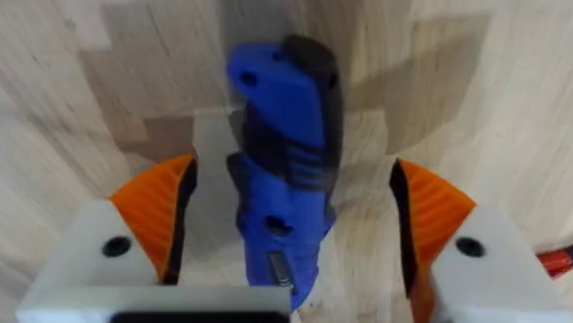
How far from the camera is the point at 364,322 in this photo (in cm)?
39.2

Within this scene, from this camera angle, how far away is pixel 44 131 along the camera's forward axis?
0.180m

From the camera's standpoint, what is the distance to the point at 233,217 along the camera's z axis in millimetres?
244

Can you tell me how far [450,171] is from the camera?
0.770 feet

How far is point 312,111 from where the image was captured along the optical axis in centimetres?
17.1

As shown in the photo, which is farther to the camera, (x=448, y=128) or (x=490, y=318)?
(x=448, y=128)

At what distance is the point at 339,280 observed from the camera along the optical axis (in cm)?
32.0

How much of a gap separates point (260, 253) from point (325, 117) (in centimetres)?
8.9

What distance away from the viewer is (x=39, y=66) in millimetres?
156

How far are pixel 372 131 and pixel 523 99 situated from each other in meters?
0.083

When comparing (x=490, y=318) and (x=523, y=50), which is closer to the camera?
(x=490, y=318)

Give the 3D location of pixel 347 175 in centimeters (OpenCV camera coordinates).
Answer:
(3.7, 0.8, 22.6)

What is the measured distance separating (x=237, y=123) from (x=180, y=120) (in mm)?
29

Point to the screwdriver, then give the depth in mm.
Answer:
(283, 188), 168 mm

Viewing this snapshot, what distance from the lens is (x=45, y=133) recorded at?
0.181 metres

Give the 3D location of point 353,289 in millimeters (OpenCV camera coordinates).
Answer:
(60, 116, 335)

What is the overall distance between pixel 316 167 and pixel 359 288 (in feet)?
0.660

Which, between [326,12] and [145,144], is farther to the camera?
[145,144]
